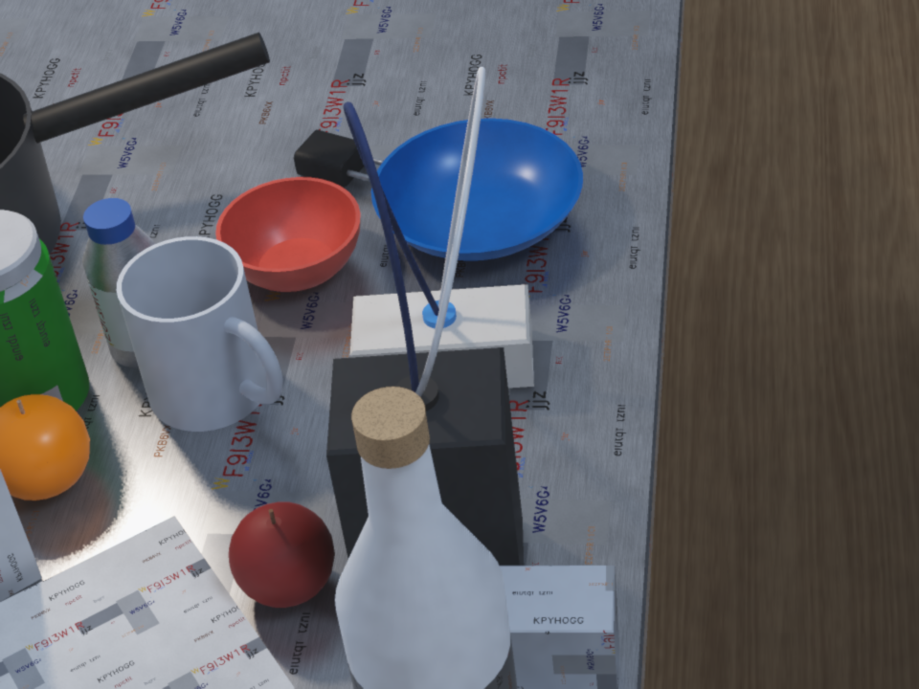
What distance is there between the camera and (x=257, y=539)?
3.455 ft

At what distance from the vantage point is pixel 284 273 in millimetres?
1238

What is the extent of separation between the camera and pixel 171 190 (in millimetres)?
1375

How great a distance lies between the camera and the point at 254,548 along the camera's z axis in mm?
1052

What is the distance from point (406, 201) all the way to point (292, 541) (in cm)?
34.5

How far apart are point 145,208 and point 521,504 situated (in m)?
0.404

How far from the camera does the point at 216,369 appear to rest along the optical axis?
1.162 m

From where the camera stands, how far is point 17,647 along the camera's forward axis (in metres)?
1.069

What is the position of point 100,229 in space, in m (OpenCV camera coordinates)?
(-0.222, -0.071, 1.171)

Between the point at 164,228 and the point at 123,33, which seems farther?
the point at 123,33

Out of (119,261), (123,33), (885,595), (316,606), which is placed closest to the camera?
(316,606)

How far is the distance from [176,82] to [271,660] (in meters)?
0.437

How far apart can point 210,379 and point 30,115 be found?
10.32 inches

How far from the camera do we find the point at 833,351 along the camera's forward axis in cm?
239.1

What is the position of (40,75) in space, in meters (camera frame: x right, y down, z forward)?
(-0.332, -0.213, 1.498)

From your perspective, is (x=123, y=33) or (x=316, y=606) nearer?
(x=316, y=606)

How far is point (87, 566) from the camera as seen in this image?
3.634 feet
